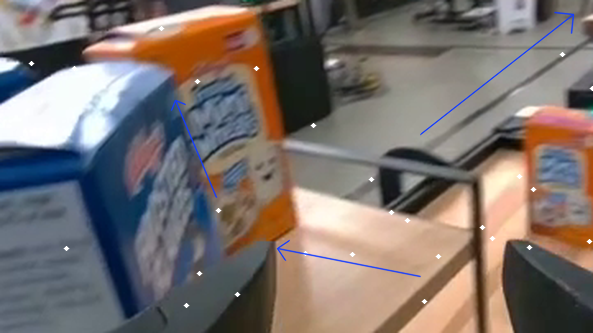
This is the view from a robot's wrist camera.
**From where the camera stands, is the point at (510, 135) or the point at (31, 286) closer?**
I'd say the point at (31, 286).

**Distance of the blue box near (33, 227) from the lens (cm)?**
I'd estimate 14.9 centimeters.

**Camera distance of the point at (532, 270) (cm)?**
Around 8.8 centimeters.

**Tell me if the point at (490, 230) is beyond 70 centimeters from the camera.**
no

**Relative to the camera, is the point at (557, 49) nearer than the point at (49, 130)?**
no

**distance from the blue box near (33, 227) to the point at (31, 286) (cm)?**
About 1.7 centimeters, straight-line.

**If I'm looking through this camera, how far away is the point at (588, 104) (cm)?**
201.9 centimeters or so.

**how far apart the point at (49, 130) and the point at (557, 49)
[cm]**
I get 494.4 centimeters.

